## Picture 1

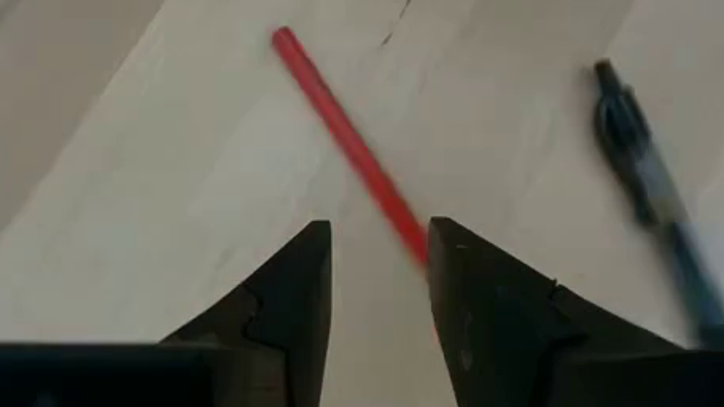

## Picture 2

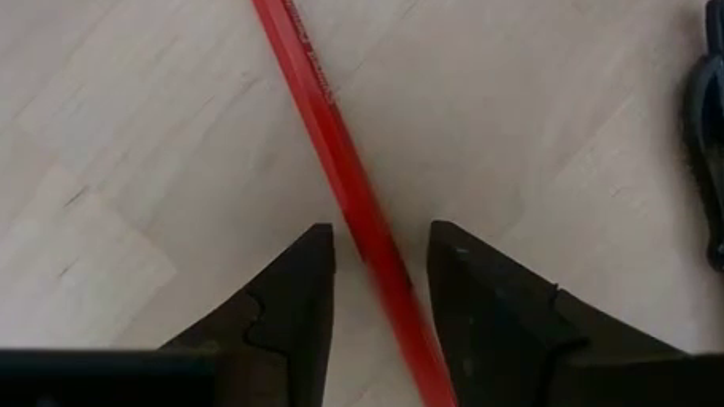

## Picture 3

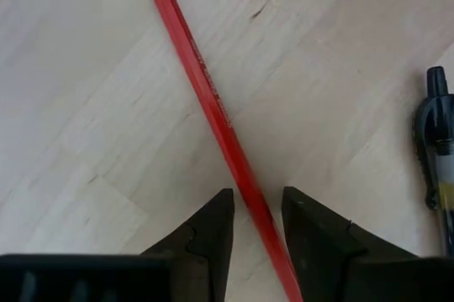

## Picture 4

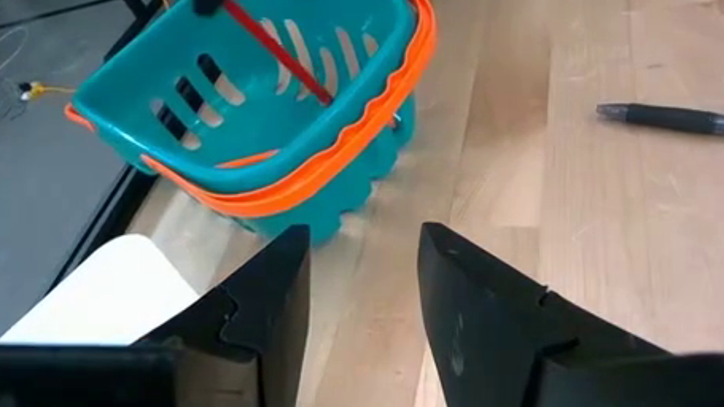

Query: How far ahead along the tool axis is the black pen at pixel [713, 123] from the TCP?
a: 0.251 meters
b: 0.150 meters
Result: b: 0.150 meters
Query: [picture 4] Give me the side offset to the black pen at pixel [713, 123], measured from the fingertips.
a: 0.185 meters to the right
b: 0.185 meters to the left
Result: a: 0.185 meters to the right
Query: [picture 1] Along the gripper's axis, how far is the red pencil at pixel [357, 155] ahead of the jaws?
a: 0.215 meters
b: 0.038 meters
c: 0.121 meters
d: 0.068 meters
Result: d: 0.068 meters
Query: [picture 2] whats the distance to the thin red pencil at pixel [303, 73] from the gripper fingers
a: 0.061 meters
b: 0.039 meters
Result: b: 0.039 meters
